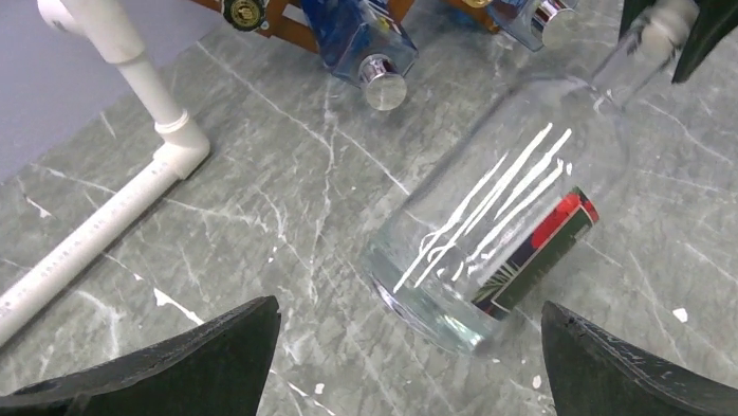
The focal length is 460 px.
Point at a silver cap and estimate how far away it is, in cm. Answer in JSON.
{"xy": [383, 84], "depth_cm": 35.5}
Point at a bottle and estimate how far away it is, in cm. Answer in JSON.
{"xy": [367, 48], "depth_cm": 36.4}
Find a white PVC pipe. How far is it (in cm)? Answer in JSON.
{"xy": [6, 312], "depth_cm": 34.8}
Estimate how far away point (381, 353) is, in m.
0.313
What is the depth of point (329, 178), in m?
0.416
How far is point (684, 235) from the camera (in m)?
0.332
